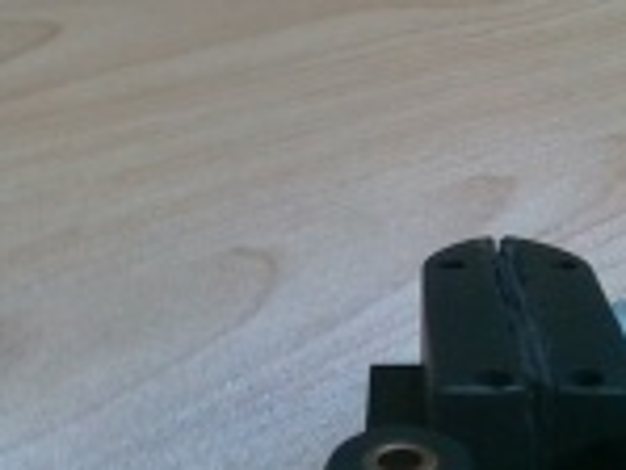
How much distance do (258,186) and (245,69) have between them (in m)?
0.029

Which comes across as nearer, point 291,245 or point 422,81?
point 291,245

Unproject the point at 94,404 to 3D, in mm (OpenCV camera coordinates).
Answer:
(-32, 26, 141)

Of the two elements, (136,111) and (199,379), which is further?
(136,111)

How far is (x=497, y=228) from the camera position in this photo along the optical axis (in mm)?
171

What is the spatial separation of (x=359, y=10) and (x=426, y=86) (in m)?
0.024

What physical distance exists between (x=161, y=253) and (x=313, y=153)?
36 millimetres

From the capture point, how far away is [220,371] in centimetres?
14.6

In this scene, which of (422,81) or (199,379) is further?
(422,81)

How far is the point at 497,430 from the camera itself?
0.081 meters

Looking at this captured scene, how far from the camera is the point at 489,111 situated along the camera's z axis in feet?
0.618

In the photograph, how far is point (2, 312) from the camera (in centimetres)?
14.7

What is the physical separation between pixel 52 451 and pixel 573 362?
8.3cm

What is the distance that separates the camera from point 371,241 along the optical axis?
165 millimetres

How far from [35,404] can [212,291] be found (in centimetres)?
3.3

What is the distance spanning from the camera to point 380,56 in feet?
0.632

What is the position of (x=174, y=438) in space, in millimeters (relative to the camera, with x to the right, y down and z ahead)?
(-20, 31, 139)

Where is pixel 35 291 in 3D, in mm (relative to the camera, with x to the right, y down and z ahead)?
(-44, 9, 150)

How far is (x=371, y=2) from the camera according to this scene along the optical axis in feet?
0.662

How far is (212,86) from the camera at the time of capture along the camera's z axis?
181mm
